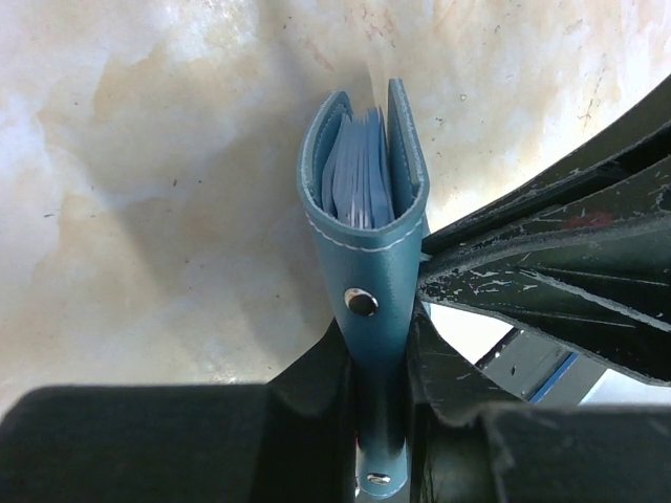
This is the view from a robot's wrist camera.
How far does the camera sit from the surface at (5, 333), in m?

0.111 m

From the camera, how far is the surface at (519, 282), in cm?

12.4 cm

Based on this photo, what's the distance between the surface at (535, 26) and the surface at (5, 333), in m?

0.201 m

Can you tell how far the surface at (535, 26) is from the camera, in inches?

6.9 in

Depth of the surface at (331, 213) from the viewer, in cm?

9.4 cm

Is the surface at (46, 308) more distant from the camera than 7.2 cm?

yes

